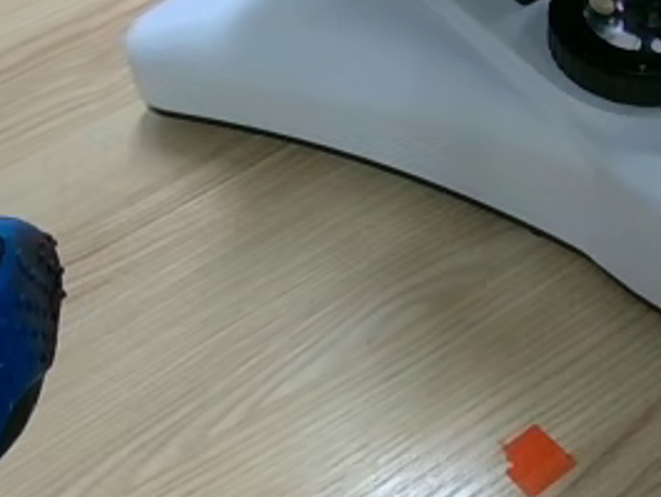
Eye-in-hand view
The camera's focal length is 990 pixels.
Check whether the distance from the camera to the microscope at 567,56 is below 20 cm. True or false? false
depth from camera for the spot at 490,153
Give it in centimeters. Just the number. 33.9
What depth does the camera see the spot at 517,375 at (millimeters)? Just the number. 332
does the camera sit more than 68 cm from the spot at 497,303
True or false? false
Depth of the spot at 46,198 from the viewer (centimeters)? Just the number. 41.5
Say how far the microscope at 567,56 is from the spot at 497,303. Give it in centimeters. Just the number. 9.3
